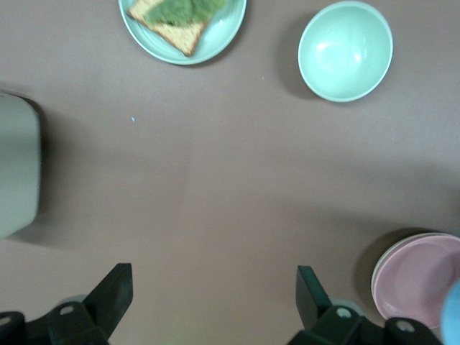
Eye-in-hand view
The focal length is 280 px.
Robot self-check: advance 47 cm in gripper direction; still short of the blue plate seen at (221,30)?
A) Yes
B) No
B
In the picture from the camera on the wrist, what's the up/down difference between the blue plate seen at (221,30) and the gripper's direction line?
A) 26.8 cm up
B) 26.8 cm down
A
